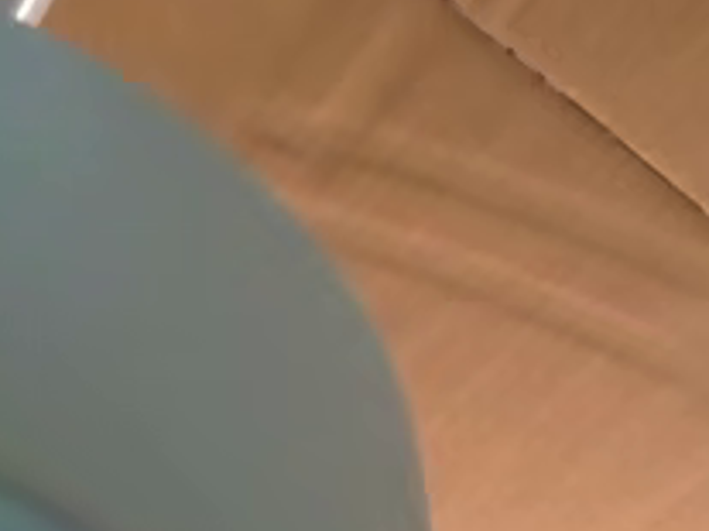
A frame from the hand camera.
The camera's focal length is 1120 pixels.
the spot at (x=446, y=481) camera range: 416 mm
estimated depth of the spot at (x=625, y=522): 404 mm
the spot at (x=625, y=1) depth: 323 mm
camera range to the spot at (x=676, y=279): 357 mm
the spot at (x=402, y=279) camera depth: 384 mm
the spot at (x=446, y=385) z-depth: 398 mm
